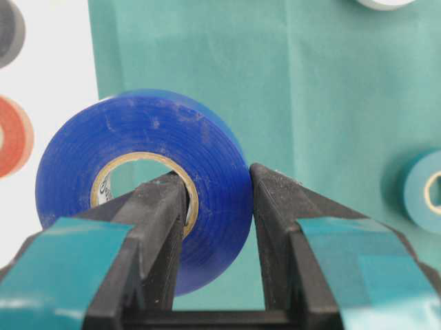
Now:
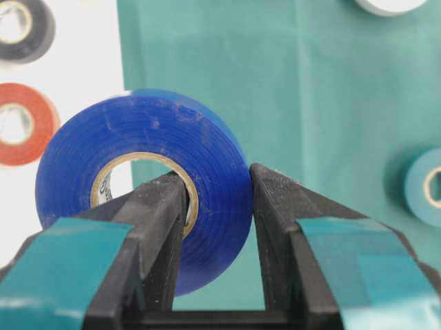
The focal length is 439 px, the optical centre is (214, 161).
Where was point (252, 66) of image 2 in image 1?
[239, 67]
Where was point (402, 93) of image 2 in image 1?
[400, 93]
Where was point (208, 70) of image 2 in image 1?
[192, 72]
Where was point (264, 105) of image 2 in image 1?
[252, 109]
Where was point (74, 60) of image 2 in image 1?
[47, 64]
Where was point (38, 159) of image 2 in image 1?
[10, 173]
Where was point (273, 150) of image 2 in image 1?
[263, 157]
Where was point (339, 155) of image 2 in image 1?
[334, 161]
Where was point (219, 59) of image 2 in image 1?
[203, 60]
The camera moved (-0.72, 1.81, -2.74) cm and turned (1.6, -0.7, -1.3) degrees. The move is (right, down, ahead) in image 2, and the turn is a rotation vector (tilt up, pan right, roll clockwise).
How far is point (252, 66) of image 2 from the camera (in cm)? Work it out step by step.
In image 1: (239, 67)
Lens distortion: small
Without the rotation = (239, 67) rotated by (-1.6, 0.7, 1.3) degrees = (246, 80)
Parallax in y = 80 - 66 = 14 px
Pixels from centre = 80 - 161 = -81 px
Depth = (focal length · move down - pixels from centre · move ahead) / parallax = (439 · 1.81 - (-81) · (-2.74)) / 14 = (794.59 - 221.94) / 14 = 572.65 / 14 = 40.9 cm
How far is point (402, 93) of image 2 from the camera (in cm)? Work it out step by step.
In image 1: (400, 93)
Lens distortion: small
Without the rotation = (400, 93) rotated by (-1.6, 0.7, 1.3) degrees = (407, 109)
Parallax in y = 109 - 93 = 16 px
Pixels from centre = 109 - 161 = -52 px
Depth = (focal length · move down - pixels from centre · move ahead) / parallax = (439 · 1.81 - (-52) · (-2.74)) / 16 = (794.59 - 142.48) / 16 = 652.11 / 16 = 40.8 cm
